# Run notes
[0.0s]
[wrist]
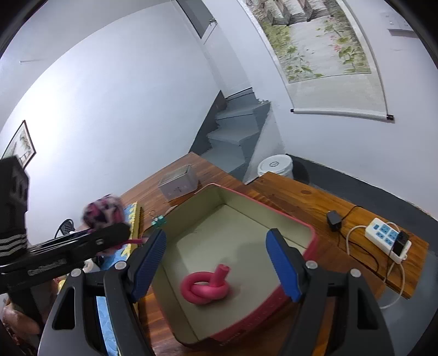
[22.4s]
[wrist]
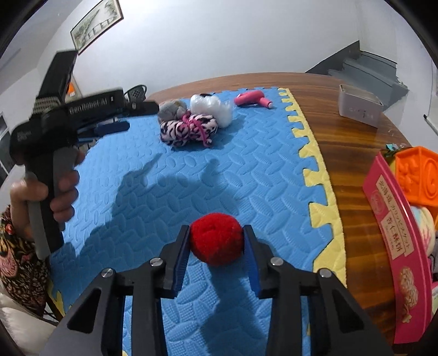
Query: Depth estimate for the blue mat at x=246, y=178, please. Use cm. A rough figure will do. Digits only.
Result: 18
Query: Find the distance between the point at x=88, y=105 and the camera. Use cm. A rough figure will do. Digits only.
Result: 10
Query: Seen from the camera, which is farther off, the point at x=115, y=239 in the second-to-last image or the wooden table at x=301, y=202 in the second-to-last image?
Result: wooden table at x=301, y=202 in the second-to-last image
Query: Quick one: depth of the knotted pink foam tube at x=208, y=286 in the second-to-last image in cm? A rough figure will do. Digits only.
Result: 18
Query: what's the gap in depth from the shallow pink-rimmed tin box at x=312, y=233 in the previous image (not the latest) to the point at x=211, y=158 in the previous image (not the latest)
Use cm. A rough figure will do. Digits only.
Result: 178
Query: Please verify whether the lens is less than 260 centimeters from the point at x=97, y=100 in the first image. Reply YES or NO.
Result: YES
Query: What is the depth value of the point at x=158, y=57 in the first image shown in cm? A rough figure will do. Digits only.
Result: 157
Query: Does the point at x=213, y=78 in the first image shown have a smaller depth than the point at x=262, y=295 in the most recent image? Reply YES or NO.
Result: NO
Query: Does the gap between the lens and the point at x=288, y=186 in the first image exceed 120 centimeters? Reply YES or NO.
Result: NO
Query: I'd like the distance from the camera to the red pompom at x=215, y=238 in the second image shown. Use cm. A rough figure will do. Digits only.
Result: 11
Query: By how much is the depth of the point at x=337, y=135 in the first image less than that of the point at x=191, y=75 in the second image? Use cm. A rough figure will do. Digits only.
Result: 89
